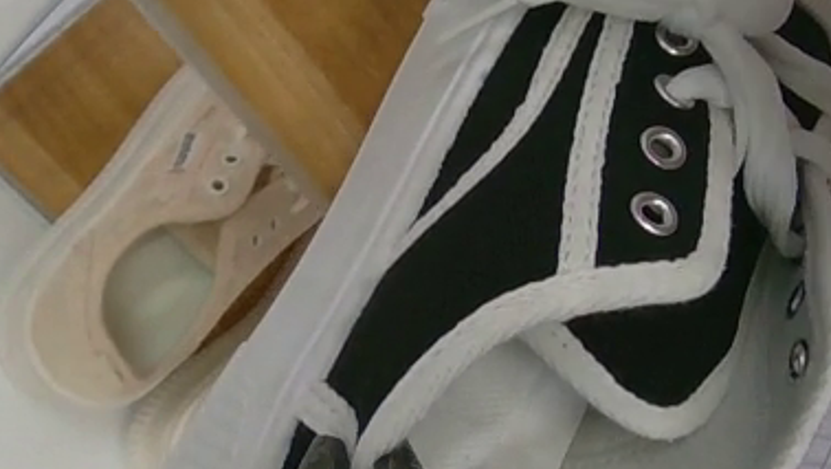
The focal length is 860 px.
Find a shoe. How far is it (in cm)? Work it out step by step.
Location: (566, 285)
Edges: (363, 148), (822, 413)
Size in pixels = √((822 − 363)² + (413 − 148)²) = 530 px
True size ≈ 9.9 cm
Depth = focal length × true size ÷ size in pixels = 860 × 9.9 ÷ 530 = 16.1 cm
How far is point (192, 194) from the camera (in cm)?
36.1
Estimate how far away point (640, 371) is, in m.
0.166
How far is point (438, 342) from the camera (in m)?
0.141
